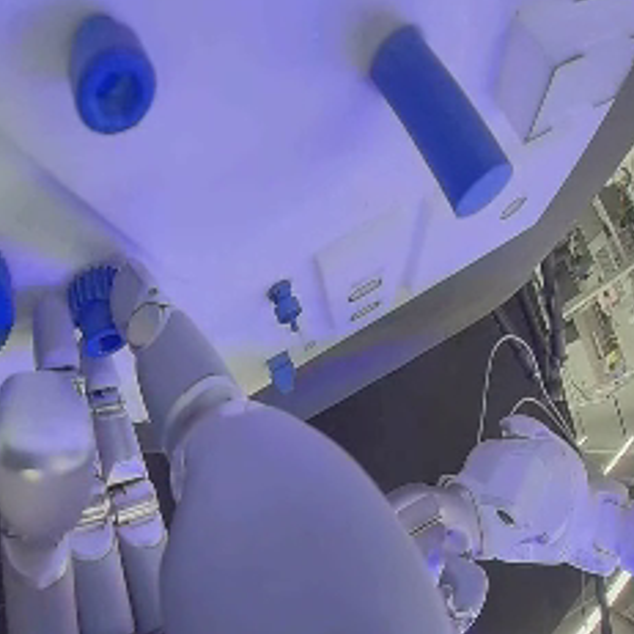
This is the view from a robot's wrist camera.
Query: Which object, the smooth blue cylinder located at x=443, y=116 or the round blue stud located at x=113, y=72, has more distance to the camera?
Result: The smooth blue cylinder
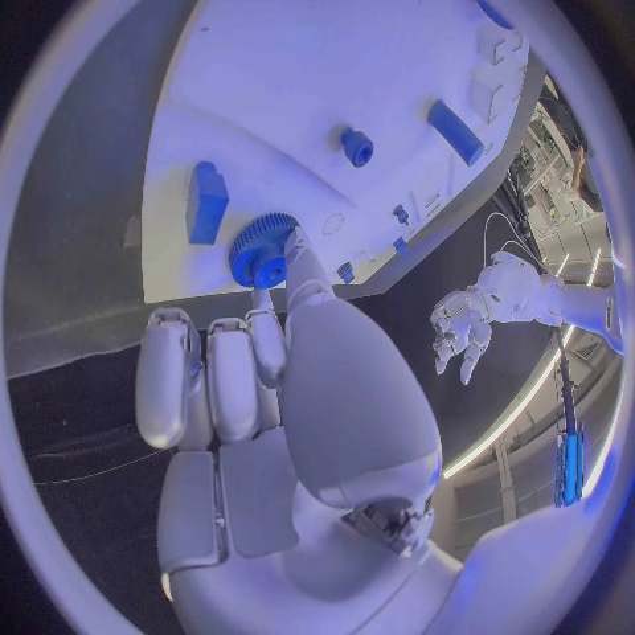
Query: Which object, the gear located at x=265, y=250 or the point at x=357, y=130, has more distance to the camera?
Result: The gear located at x=265, y=250
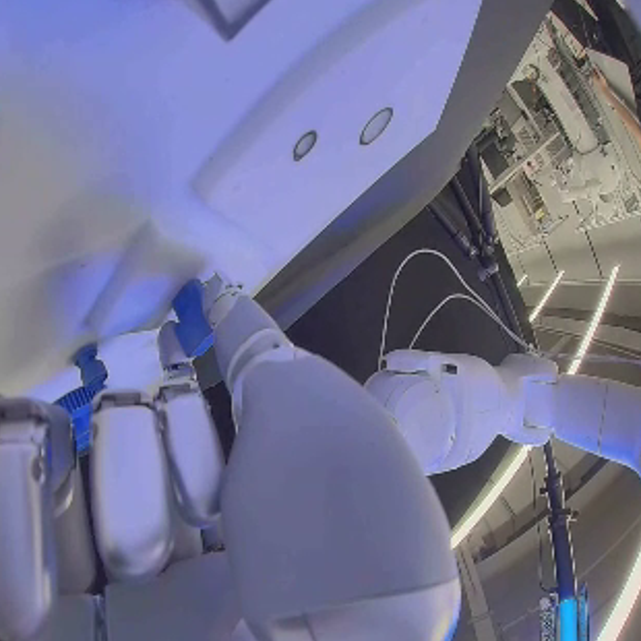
Query: Which object, the point at x=191, y=296 or the point at x=34, y=338, has more distance to the camera?
Result: The point at x=191, y=296
